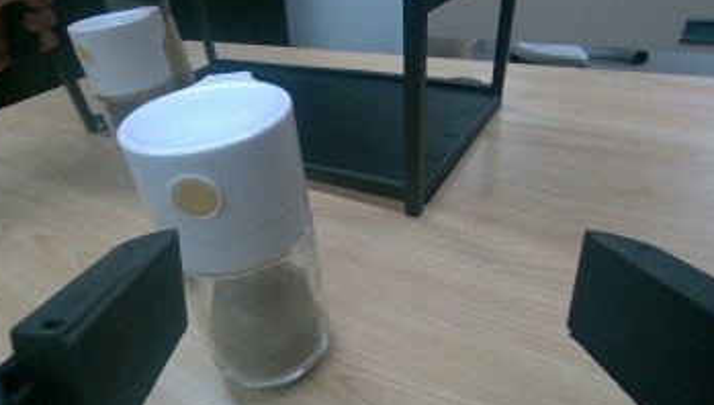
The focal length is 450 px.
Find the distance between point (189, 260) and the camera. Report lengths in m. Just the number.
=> 0.146
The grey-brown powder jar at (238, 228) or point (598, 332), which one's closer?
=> point (598, 332)
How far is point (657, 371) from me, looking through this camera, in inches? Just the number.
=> 3.0
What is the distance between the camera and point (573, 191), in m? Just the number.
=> 0.319
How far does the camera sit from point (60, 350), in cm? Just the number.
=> 5.6
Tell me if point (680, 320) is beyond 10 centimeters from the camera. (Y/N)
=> N
